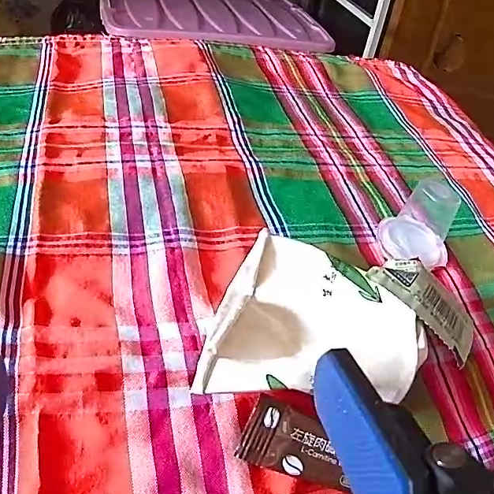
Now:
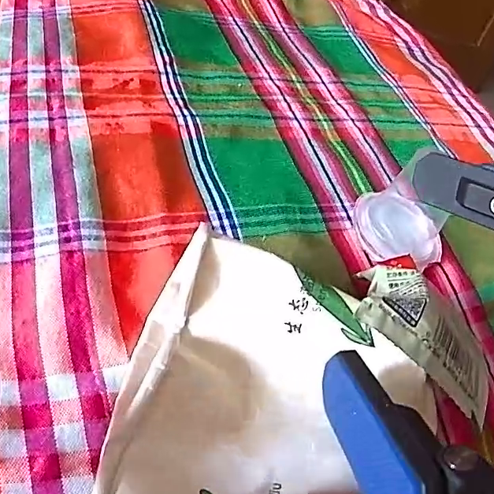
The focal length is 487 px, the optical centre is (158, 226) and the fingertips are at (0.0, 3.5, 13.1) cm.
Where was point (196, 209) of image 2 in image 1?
[260, 224]
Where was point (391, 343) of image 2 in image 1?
[392, 295]
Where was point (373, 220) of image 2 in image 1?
[392, 236]
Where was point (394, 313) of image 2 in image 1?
[393, 277]
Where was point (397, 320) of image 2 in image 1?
[396, 281]
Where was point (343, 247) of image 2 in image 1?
[367, 253]
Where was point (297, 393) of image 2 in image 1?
[329, 335]
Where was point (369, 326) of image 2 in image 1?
[377, 286]
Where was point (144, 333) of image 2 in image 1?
[225, 298]
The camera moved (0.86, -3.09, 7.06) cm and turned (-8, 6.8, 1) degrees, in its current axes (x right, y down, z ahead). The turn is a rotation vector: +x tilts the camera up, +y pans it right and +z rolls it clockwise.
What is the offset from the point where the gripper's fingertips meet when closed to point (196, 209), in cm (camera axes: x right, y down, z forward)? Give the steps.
Match in image 1: (260, 224)
Lens distortion: small
Without the rotation = (260, 224) rotated by (8, -6.8, -1) degrees = (201, 155)
Disparity in y = 155 − 209 = -54 px
Pixels from centre = 155 − 226 = -71 px
Depth = (focal length × move down − pixels from centre × move ahead) ÷ disparity = (487 × (-3.09) − (-71) × 7.06) ÷ (-54) = (-1504.83 − (-501.26)) ÷ (-54) = -1003.57 ÷ (-54) = 18.6 cm
Right of the camera = (x − centre x) × depth ÷ focal length = (196 − 158) × 18.6 ÷ 487 = 1.5 cm
Down from the camera = (y − centre y) × depth ÷ focal length = (209 − 226) × 18.6 ÷ 487 = -0.6 cm
Offset = (right, down, depth) − fingertips = (1.5, -0.6, 18.6) − (0.0, 3.5, 13.1) = (1.5, -4.1, 5.5) cm
Between the fingers? no
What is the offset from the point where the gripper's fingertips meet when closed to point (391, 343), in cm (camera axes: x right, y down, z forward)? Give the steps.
Match in image 1: (392, 295)
Lens distortion: large, but it has little effect on this depth
Without the rotation = (392, 295) rotated by (8, -6.8, -1) degrees = (323, 221)
Disparity in y = 221 − 343 = -122 px
Pixels from centre = 221 − 226 = -5 px
Depth = (focal length × move down − pixels from centre × move ahead) ÷ disparity = (487 × (-3.09) − (-5) × 7.06) ÷ (-122) = (-1504.83 − (-35.3)) ÷ (-122) = -1469.53 ÷ (-122) = 12.0 cm
Right of the camera ≈ 6.4 cm
Down from the camera ≈ 3.2 cm
Offset = (right, down, depth) − fingertips = (6.4, 3.2, 12.0) − (0.0, 3.5, 13.1) = (6.4, -0.3, -1.1) cm
Between the fingers? no
